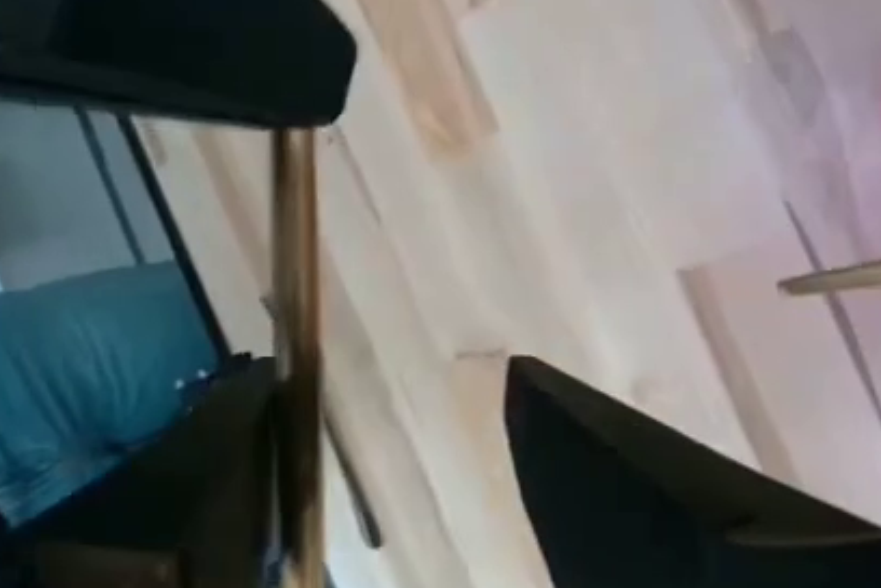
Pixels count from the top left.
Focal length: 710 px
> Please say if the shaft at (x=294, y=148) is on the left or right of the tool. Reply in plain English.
Relative to my fingers, the shaft at (x=294, y=148) is on my left.
